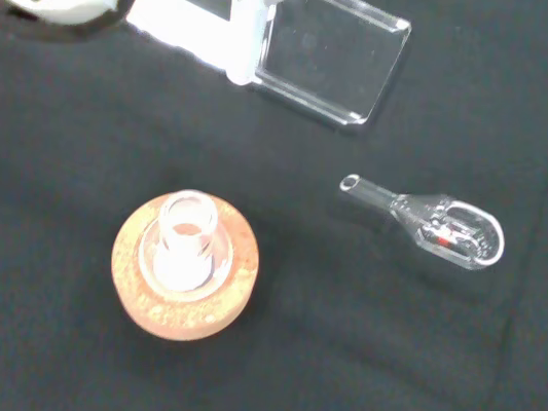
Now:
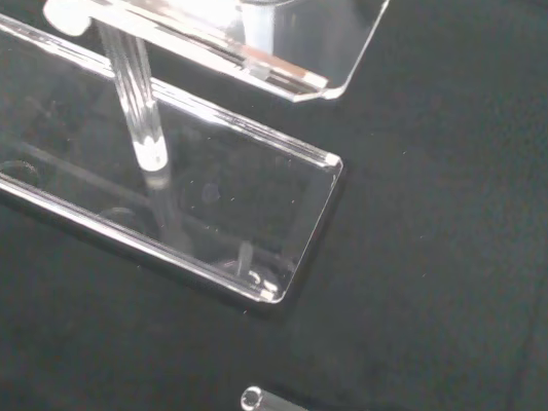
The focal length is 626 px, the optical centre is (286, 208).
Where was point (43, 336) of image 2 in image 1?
[186, 133]
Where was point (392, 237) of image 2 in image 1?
[448, 86]
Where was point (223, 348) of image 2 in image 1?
[322, 153]
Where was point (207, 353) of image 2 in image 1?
[309, 155]
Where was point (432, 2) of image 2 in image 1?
out of view
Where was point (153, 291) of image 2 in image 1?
[267, 109]
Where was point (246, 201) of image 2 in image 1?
[335, 51]
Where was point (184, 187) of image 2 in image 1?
[287, 37]
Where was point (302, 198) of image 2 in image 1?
[379, 53]
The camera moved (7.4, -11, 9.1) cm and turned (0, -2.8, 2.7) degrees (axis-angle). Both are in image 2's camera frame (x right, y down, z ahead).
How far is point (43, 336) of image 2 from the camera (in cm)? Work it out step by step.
Same point in image 1: (186, 133)
Lens distortion: small
Corrected for the turn = (186, 133) rotated by (0, 2.8, -2.7) degrees = (214, 138)
Parallax in y = 138 - 336 = -198 px
Pixels from centre = 138 - 208 = -70 px
Depth = (focal length * move down - pixels from centre * move ahead) / parallax = (626 * (-11) - (-70) * 9.1) / (-198) = (-6886 - (-637)) / (-198) = -6249 / (-198) = 31.6 cm
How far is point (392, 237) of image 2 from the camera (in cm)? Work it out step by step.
Same point in image 1: (448, 86)
Lens distortion: small
Corrected for the turn = (448, 86) rotated by (0, 2.8, -2.7) degrees = (475, 76)
Parallax in y = 76 - 237 = -161 px
Pixels from centre = 76 - 208 = -132 px
Depth = (focal length * move down - pixels from centre * move ahead) / parallax = (626 * (-11) - (-132) * 9.1) / (-161) = (-6886 - (-1201.2)) / (-161) = -5684.8 / (-161) = 35.3 cm
